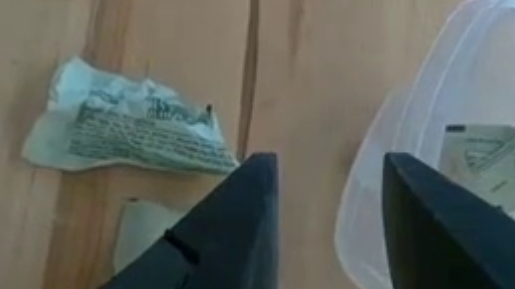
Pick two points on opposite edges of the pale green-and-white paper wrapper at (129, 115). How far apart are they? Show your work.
Real size ~ 4.1 cm
Edge pixels: (44, 113), (216, 118)
Size in pixels = sqrt((216 - 44)**2 + (118 - 113)**2) = 172 px
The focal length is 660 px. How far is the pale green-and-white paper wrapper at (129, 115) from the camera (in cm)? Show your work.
Depth = focal length * real size / size in pixels = 660 * 4.1 / 172 = 15.7 cm
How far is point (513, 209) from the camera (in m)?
0.187
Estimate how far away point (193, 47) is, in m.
0.179
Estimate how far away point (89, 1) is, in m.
0.172
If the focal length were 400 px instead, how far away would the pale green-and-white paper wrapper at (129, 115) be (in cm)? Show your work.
Depth = focal length * real size / size in pixels = 400 * 4.1 / 172 = 9.5 cm
